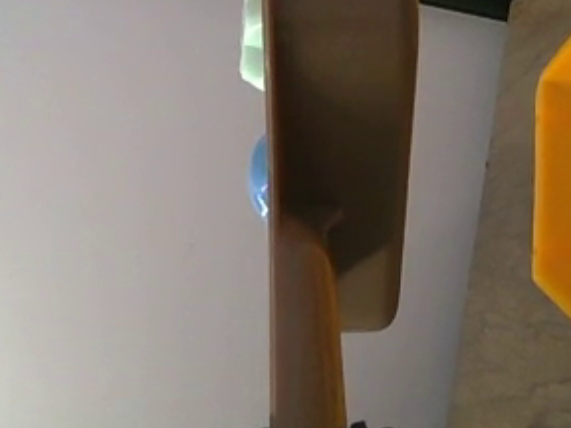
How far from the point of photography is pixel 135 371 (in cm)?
84.0

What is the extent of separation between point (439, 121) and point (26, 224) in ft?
1.55

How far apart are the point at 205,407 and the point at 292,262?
2.518ft

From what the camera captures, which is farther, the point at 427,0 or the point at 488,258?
the point at 427,0

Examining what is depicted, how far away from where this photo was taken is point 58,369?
2.733 ft

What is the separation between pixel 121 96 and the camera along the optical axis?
85.9 centimetres

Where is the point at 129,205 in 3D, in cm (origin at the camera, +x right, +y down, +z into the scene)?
(-17.0, -1.0, 85.2)

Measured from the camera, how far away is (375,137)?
0.12 metres

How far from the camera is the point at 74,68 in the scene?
33.72 inches

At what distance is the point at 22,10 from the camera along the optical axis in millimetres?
855

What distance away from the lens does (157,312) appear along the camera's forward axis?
33.32 inches

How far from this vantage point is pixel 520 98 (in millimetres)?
757

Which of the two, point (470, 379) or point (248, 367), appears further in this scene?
point (248, 367)

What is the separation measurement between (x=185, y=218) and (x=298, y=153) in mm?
747

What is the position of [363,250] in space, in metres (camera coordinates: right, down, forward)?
(0.013, 0.006, 0.130)

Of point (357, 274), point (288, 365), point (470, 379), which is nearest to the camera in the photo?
point (288, 365)

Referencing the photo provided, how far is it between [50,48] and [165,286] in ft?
0.96

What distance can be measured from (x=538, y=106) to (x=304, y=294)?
16.62 inches

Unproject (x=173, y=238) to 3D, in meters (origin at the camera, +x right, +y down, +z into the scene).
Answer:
(-0.122, 0.027, 0.853)

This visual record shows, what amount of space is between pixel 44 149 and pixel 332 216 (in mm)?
779

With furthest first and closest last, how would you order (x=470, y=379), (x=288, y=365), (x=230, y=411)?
(x=230, y=411), (x=470, y=379), (x=288, y=365)

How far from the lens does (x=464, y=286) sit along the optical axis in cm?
87.6
